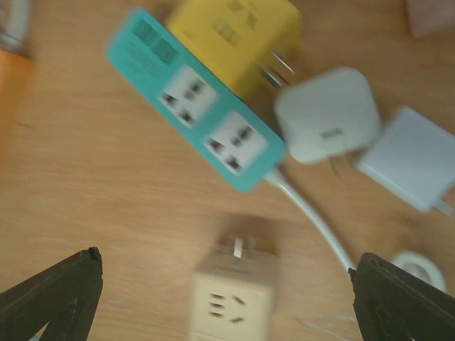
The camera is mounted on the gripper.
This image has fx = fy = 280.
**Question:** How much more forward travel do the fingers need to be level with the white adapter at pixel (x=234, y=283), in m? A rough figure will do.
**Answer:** Still 0.06 meters.

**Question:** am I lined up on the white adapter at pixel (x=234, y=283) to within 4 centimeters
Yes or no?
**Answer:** No.

